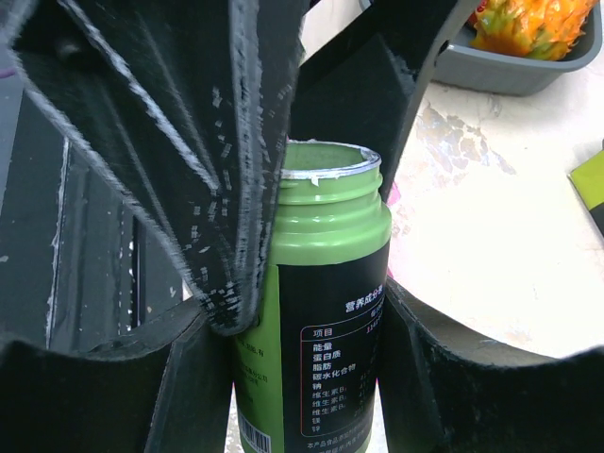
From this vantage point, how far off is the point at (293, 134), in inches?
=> 5.7in
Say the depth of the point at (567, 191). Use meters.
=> 0.378m
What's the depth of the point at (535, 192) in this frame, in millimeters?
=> 374mm
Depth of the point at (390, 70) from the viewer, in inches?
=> 4.7in
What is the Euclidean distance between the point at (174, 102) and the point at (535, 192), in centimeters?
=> 40.1cm
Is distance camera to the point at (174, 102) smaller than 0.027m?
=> no
